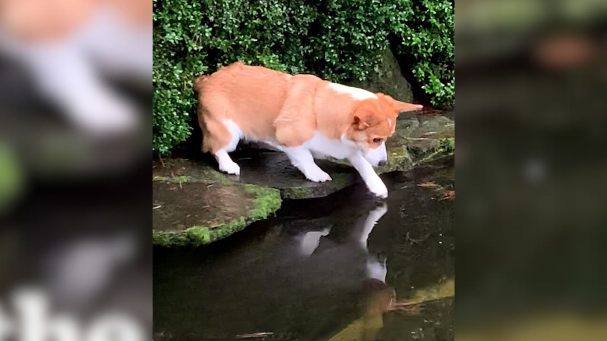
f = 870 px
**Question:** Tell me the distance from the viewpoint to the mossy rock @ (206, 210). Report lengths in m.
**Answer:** 2.311 m

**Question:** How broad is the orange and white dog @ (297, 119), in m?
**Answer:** 0.264 m

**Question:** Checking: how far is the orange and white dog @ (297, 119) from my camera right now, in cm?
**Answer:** 258.8 cm

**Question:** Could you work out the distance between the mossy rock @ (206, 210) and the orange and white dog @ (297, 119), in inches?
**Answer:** 17.7 in

